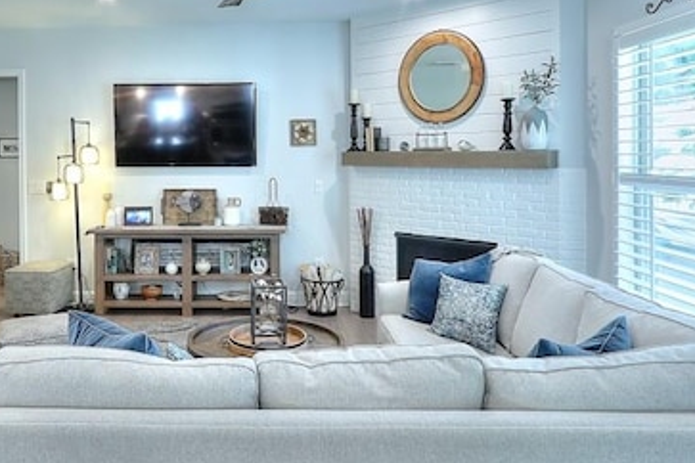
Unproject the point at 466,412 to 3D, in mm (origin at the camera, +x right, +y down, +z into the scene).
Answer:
(293, 461, 1652)

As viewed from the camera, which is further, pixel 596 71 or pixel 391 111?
pixel 391 111

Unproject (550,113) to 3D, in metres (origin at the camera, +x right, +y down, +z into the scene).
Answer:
(1.41, -0.86, 4.41)

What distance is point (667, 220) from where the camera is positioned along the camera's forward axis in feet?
12.0

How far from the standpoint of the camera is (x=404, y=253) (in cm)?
526

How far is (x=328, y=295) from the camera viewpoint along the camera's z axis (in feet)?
17.3

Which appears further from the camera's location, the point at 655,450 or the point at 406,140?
the point at 406,140

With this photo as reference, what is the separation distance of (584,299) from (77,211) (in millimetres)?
4172

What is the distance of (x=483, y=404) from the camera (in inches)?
67.5

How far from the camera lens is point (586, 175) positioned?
4.42m

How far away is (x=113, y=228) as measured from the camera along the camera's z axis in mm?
5065

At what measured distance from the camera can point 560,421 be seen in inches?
64.6

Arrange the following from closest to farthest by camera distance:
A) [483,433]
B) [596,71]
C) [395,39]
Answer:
[483,433], [596,71], [395,39]

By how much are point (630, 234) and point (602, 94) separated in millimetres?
947

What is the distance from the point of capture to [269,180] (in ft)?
18.0

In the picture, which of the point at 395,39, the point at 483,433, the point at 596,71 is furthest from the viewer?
the point at 395,39

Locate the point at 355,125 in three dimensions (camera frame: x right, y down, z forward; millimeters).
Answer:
(49, -979, 5360)

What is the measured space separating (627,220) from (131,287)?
159 inches

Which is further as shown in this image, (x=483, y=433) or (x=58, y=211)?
(x=58, y=211)

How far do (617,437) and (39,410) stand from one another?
4.80ft

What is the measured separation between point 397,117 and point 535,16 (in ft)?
4.43

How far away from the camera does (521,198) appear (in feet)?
15.1

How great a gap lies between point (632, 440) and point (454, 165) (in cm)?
329
